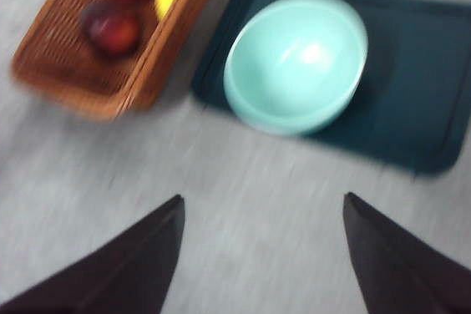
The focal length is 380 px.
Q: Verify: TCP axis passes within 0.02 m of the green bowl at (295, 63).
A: No.
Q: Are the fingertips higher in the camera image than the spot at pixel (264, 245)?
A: Yes.
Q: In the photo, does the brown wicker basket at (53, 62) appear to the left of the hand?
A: Yes.
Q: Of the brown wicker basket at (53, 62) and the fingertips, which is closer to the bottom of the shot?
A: The fingertips.
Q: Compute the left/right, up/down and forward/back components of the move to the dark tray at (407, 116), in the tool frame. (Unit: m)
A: Right by 0.124 m / down by 0.046 m / forward by 0.198 m.
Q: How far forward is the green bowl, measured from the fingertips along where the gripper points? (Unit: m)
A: 0.265 m.
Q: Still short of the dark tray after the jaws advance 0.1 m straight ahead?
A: Yes.
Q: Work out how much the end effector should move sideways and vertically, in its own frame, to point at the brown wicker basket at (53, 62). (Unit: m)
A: Left by 0.256 m / down by 0.035 m.
